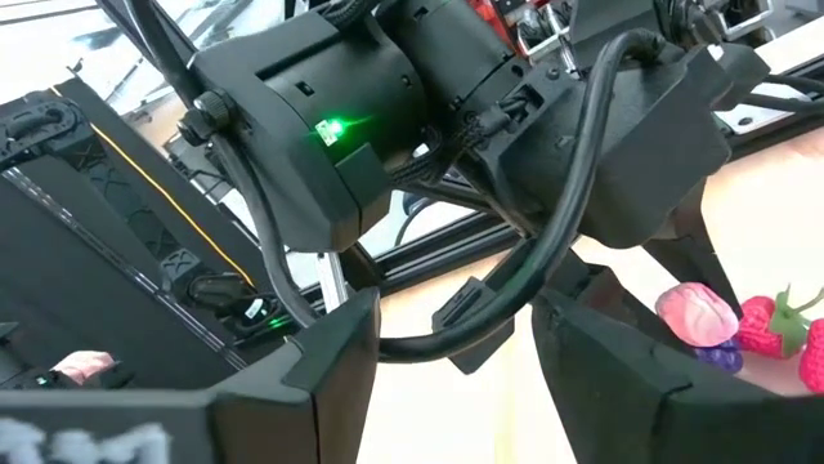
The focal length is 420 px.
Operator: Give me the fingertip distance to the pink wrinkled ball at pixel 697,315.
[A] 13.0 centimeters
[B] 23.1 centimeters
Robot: [A]
